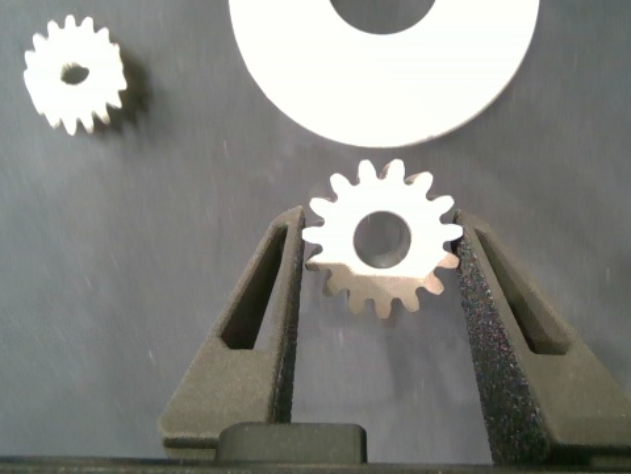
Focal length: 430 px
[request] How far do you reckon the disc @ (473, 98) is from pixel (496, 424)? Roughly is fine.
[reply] 0.14 metres
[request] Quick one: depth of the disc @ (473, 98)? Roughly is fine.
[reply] 0.18 metres
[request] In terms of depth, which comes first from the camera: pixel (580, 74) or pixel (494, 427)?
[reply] pixel (494, 427)
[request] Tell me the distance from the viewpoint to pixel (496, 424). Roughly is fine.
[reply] 0.08 metres
